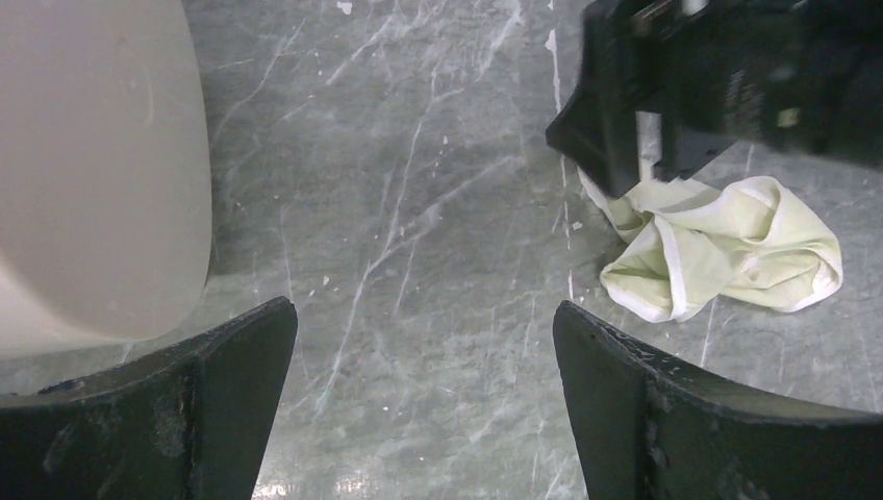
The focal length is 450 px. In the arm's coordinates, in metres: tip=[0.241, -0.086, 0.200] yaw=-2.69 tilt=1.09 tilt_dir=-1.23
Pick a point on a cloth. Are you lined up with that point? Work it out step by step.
Cloth: at (734, 242)
Where the gripper would land if it went straight down: (378, 322)
Offset right in the image: about 0.285 m
Offset up in the image: about 0.068 m
Image right, in the arm's axes = (cos(yaw), sin(yaw)) = (cos(-2.69), sin(-2.69)) = (-0.900, -0.436)
Image up, in the arm's axes = (-sin(yaw), cos(yaw)) = (0.436, -0.900)
Move = offset right * image right + offset up * image up = 0.285 * (-0.900, -0.436) + 0.068 * (0.436, -0.900) = (-0.227, -0.185) m
Target = tip + move = (0.241, -0.086) + (-0.227, -0.185) = (0.014, -0.271) m
Length of the move = sqrt((-0.227)^2 + (-0.185)^2) = 0.293 m
Lined up (within 0.02 m)? 0.293 >= 0.02, so no
